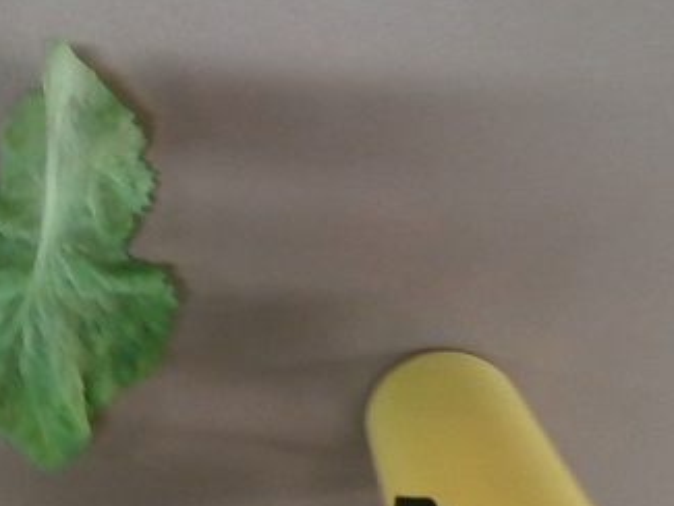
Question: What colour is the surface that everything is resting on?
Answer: The surface is a brownish grey.

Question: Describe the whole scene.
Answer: A ruffled leaf that looks like lettuce lies on a plain surface, cut off by the left edge of the view. A smooth yellow object with a rounded end comes in from the bottom edge, with a small dark mark on it. Soft shadows fall across the otherwise empty surface.

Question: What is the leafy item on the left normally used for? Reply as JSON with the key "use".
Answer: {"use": "eating, for example in salads or sandwiches"}

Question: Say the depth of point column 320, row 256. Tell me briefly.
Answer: 32.4 centimetres from the camera.

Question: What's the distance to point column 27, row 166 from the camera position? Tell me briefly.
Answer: 28.8 centimetres or so.

